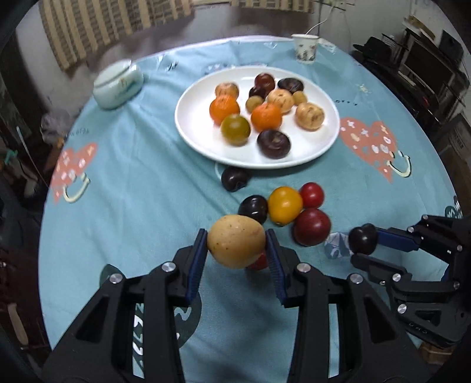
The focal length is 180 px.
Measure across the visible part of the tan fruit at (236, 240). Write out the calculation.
True size ≈ 3.6 cm
Opposite edges: (236, 214), (236, 269)
Apparent size = 269 − 214 = 55 px
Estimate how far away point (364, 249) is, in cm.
11.8
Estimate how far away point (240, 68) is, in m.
0.310
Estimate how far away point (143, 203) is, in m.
0.216
